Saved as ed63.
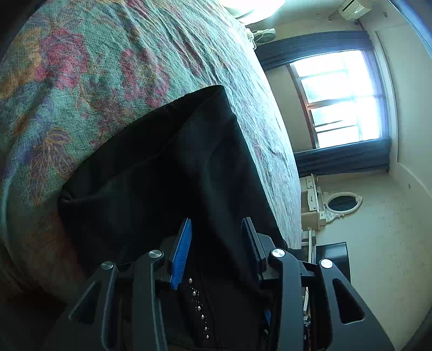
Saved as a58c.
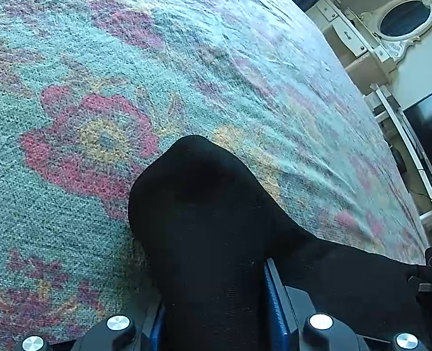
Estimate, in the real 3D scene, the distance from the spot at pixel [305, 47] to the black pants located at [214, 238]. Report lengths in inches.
~26.9 inches
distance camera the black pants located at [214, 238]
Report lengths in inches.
~4.3 inches
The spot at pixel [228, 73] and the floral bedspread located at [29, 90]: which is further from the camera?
the spot at pixel [228, 73]
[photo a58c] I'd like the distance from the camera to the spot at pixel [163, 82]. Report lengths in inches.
~7.0 inches
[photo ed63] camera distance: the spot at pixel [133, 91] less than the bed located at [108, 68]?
no
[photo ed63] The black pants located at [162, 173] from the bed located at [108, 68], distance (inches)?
~4.1 inches
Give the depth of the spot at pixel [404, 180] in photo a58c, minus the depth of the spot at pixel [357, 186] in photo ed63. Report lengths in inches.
-32.8 inches
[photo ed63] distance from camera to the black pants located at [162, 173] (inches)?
~5.2 inches
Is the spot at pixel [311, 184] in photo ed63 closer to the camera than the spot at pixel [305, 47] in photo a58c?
no
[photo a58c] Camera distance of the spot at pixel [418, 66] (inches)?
~82.1 inches
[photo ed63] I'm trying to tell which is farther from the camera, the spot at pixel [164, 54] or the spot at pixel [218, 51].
the spot at pixel [218, 51]
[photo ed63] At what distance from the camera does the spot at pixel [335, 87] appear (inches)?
~91.0 inches
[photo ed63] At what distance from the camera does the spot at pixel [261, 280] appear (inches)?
~2.5 inches
